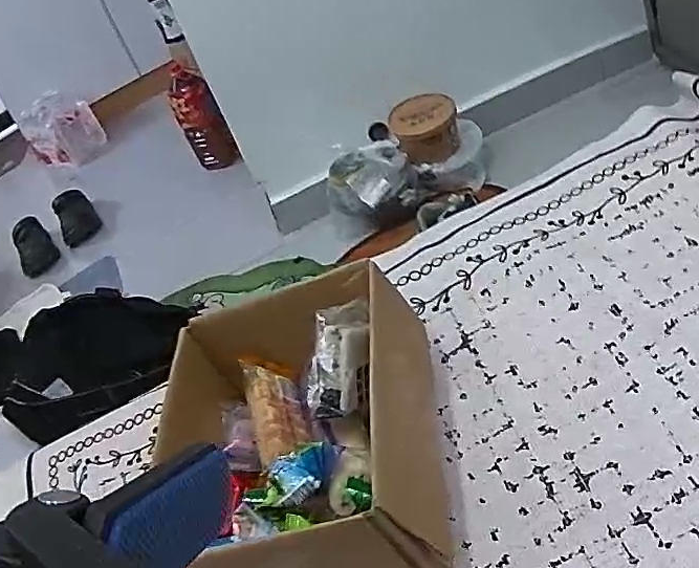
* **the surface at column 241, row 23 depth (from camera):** 1.41m
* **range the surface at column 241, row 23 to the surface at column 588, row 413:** 1.16m
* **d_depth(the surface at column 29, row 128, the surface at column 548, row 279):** 1.92m
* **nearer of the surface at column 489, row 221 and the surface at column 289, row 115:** The surface at column 489, row 221
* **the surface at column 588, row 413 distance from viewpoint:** 0.46m
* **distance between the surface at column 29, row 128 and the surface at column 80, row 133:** 0.22m
